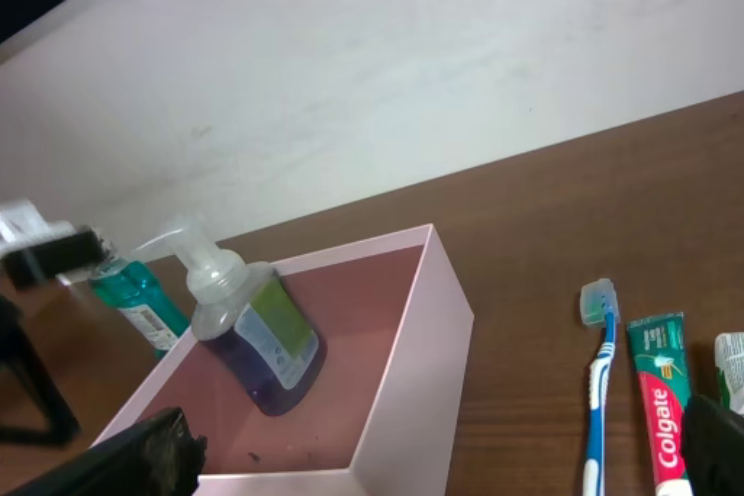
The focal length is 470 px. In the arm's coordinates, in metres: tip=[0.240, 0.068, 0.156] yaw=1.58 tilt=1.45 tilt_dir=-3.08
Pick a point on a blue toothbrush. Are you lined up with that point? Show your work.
Blue toothbrush: pixel (599, 311)
Where the gripper would land if lowered straight down: below the image
Error right in the image ≈ 0.070 m
Error up in the image ≈ 0.190 m
Image right, in the arm's axes = (cos(yaw), sin(yaw)) = (cos(1.58), sin(1.58)) = (-0.009, 1.000)
Image up, in the arm's axes = (-sin(yaw), cos(yaw)) = (-1.000, -0.009)
Move = error right × image right + error up × image up = 0.070 × (-0.009, 1.000) + 0.190 × (-1.000, -0.009) = (-0.191, 0.068) m
Target = tip + move = (0.240, 0.068) + (-0.191, 0.068) = (0.049, 0.136) m
Length of the move = √((-0.191)² + 0.068²) = 0.203 m
Lined up (within 0.02 m)? 0.203 ≥ 0.02, so no
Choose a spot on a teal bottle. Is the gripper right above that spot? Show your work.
Teal bottle: pixel (122, 282)
Where the gripper would land if lowered straight down: below the image
Error right in the image ≈ -0.305 m
Error up in the image ≈ 0.280 m
Image right, in the arm's axes = (cos(yaw), sin(yaw)) = (cos(1.58), sin(1.58)) = (-0.009, 1.000)
Image up, in the arm's axes = (-sin(yaw), cos(yaw)) = (-1.000, -0.009)
Move = error right × image right + error up × image up = -0.305 × (-0.009, 1.000) + 0.280 × (-1.000, -0.009) = (-0.277, -0.308) m
Target = tip + move = (0.240, 0.068) + (-0.277, -0.308) = (-0.037, -0.240) m
Length of the move = √((-0.277)² + (-0.308)²) = 0.414 m
Lined up (within 0.02 m)? 0.414 ≥ 0.02, so no
